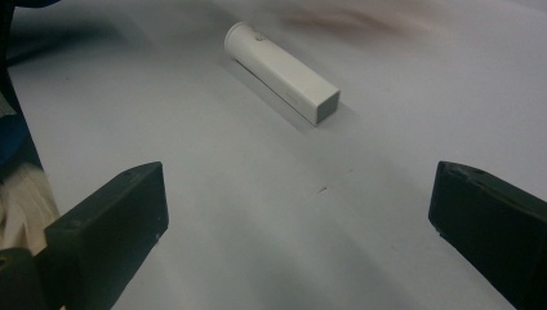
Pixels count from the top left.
| the white plastic tube aperture needed | 2.3cm |
| distance from camera to the white plastic tube | 15.8cm |
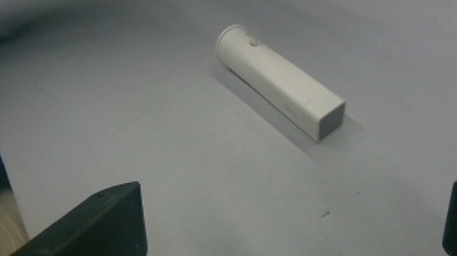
| distance from camera to the white plastic tube | 15.9cm |
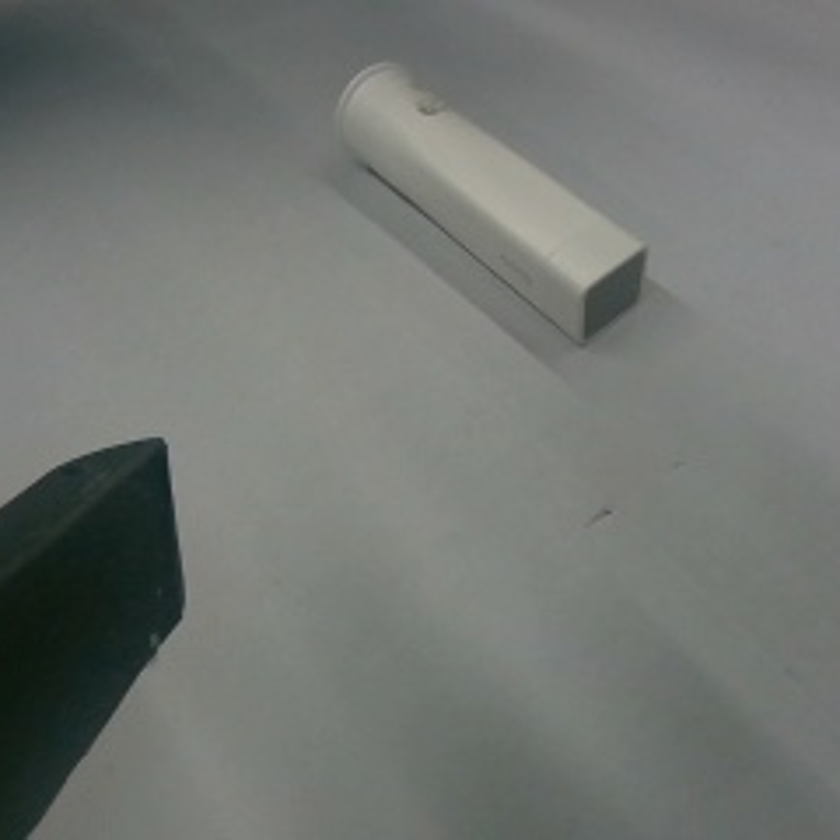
| distance from camera to the white plastic tube | 15.7cm |
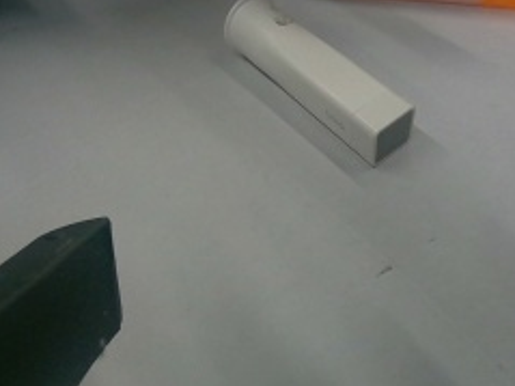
| distance from camera to the white plastic tube near [363, 113] | 16.0cm |
